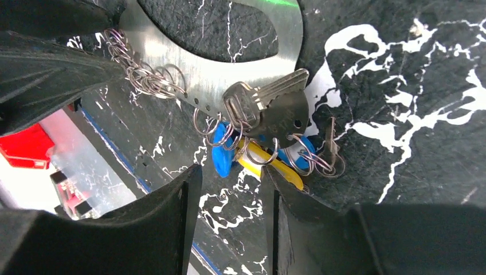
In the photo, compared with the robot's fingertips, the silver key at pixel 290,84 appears higher.
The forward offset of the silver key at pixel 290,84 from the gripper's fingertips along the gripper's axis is 12 millimetres.
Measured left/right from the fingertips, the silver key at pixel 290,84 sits 30 millimetres right.
